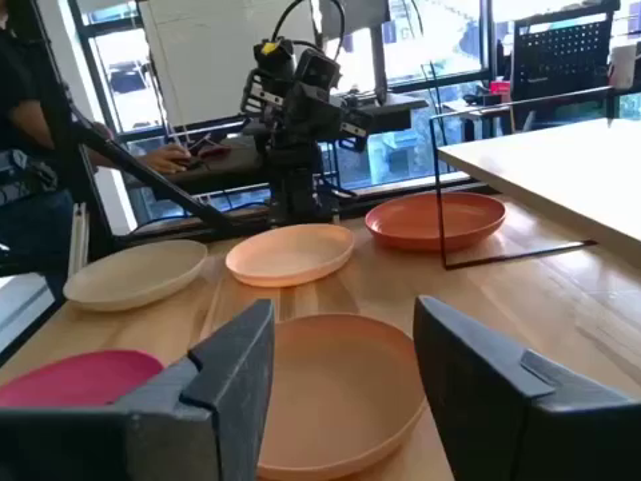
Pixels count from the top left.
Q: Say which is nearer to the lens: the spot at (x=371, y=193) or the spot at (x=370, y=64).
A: The spot at (x=371, y=193)
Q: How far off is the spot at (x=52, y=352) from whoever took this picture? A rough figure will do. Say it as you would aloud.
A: Forty-eight centimetres
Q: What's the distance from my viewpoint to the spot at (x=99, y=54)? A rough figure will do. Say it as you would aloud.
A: Two hundred eighty-one centimetres
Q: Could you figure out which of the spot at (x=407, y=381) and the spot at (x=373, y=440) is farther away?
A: The spot at (x=407, y=381)
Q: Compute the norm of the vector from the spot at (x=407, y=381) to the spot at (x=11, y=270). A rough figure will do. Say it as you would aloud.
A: Seventy-six centimetres
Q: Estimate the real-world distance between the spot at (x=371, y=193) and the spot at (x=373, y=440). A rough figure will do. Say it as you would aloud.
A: Fifty-six centimetres
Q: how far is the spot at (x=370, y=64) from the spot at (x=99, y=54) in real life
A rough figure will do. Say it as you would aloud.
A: Two hundred twenty-eight centimetres
